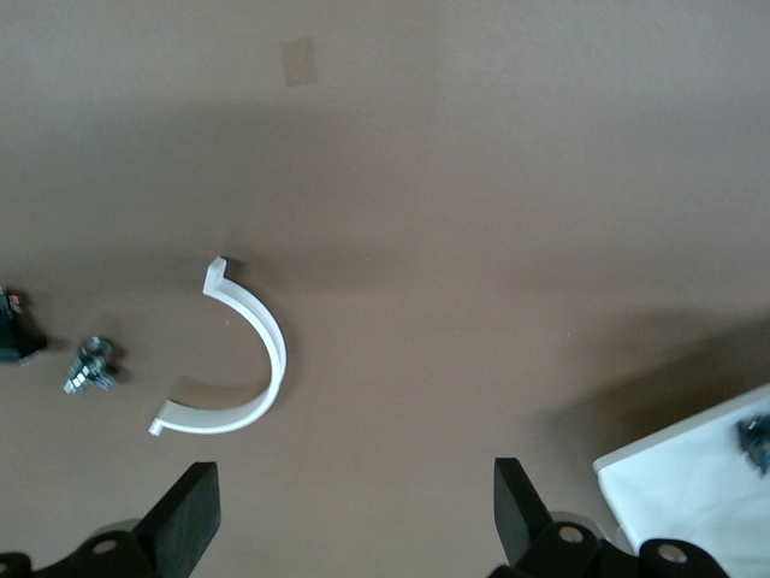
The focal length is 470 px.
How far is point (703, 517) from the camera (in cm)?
48.6
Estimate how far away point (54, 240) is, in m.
0.390
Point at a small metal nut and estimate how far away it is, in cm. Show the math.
Pixel: (90, 365)
Opposite edges: (75, 361), (113, 377)
Apparent size = √((113 − 75)² + (377 − 361)²) = 41 px
Real size ≈ 3.6 cm
Depth = focal length × real size / apparent size = 470 × 3.6 / 41 = 41.3 cm
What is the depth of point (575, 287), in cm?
40.1
